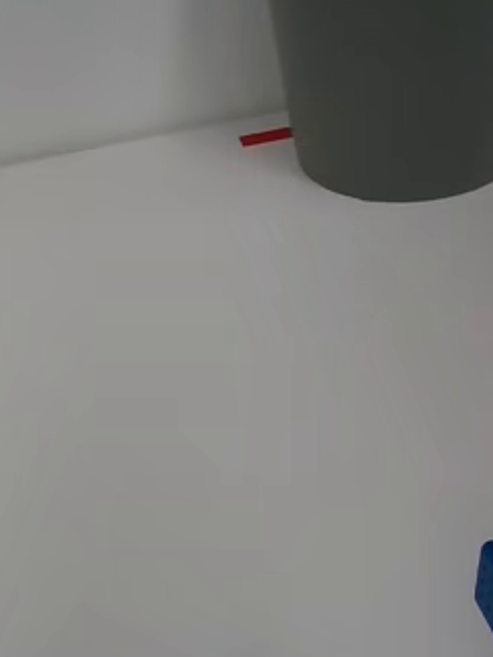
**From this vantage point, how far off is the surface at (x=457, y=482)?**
348 millimetres.

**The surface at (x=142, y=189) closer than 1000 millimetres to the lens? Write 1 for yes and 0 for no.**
1

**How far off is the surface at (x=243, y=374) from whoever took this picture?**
417 millimetres.

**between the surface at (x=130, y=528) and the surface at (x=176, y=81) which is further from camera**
The surface at (x=176, y=81).

